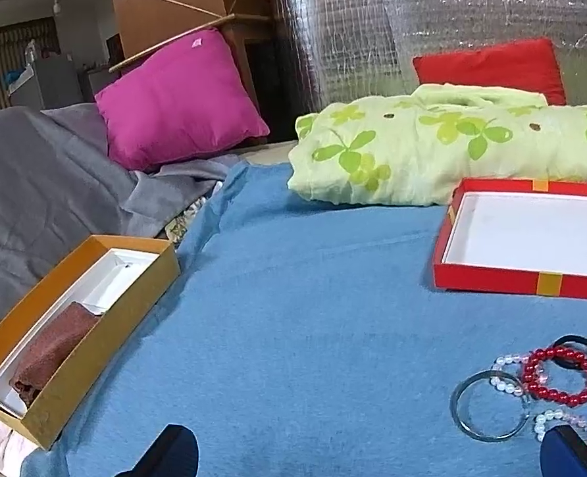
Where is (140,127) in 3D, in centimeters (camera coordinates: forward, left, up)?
(90.1, 37.1, 27.5)

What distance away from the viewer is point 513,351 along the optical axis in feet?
1.011

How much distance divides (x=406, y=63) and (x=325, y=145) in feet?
2.082

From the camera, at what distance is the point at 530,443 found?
230 millimetres

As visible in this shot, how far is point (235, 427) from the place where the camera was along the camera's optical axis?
1.099ft

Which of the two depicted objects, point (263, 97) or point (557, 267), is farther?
point (263, 97)

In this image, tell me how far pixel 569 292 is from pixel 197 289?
48.1 centimetres

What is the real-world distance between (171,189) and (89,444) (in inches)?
22.02

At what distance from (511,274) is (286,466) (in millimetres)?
285

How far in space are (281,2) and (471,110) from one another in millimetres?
811

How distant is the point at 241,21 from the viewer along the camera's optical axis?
3.408 ft

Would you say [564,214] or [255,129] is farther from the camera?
[255,129]

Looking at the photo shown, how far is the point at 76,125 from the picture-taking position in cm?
94.5

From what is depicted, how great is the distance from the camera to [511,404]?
26.4cm

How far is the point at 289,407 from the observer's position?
33.6cm

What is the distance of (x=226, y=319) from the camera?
19.14 inches

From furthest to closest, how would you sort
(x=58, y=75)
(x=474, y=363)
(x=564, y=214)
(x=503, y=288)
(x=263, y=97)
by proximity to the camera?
1. (x=58, y=75)
2. (x=263, y=97)
3. (x=564, y=214)
4. (x=503, y=288)
5. (x=474, y=363)

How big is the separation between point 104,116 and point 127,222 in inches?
16.71

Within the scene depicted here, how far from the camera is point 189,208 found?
0.806m

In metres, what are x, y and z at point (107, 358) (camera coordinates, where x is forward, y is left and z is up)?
(0.484, 0.254, -0.146)

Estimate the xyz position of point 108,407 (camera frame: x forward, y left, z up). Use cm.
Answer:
(40.8, 22.4, -18.2)

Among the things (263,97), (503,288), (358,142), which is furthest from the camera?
(263,97)

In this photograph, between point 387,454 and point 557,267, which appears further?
point 557,267
